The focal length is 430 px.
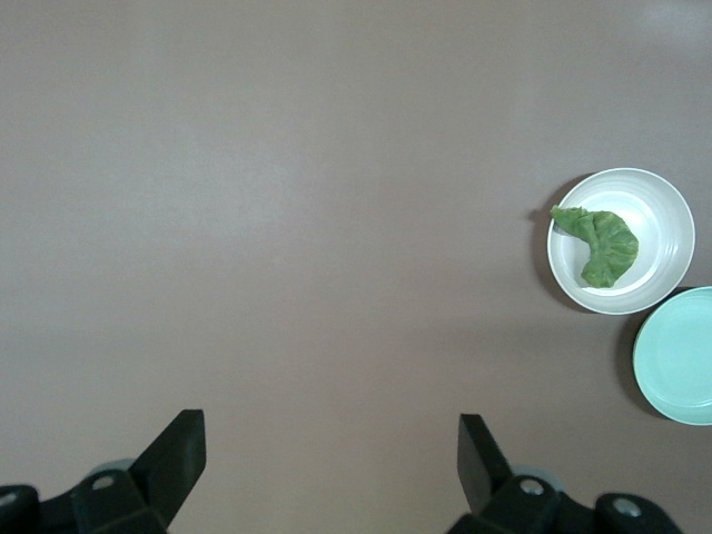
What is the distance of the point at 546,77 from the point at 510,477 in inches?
23.87

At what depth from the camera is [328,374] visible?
62.7 cm

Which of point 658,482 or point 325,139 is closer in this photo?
point 325,139

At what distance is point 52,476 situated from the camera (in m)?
0.650

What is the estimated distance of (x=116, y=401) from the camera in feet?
2.089

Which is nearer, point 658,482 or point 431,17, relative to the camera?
point 431,17

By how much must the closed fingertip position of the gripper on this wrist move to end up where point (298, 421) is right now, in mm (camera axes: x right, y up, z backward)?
(-79, -158, -470)

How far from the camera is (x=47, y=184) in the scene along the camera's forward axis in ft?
1.991

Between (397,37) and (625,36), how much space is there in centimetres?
30.6

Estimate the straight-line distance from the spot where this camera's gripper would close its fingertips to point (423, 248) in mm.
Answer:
463

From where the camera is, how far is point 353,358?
62.4cm

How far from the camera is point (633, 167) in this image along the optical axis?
1.938ft

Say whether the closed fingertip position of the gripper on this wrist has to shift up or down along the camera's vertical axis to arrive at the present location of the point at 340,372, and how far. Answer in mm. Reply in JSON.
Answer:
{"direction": "down", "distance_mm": 83}

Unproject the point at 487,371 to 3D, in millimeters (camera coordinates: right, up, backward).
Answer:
(186, -144, -623)

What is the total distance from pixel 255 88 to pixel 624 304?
593 millimetres

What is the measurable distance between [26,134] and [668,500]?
107.1cm

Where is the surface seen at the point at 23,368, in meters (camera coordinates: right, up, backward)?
(-0.498, -0.144, -0.634)

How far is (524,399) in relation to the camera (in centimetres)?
62.6

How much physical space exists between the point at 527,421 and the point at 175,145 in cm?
64.2

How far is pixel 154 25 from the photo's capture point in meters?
0.583

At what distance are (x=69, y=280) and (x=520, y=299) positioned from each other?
0.649 meters

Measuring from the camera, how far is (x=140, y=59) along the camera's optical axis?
1.929 feet

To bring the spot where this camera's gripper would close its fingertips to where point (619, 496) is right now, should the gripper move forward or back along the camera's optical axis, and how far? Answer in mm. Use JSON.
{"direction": "back", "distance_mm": 64}

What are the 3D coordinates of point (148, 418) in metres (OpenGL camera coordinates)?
(-0.315, -0.219, -0.638)
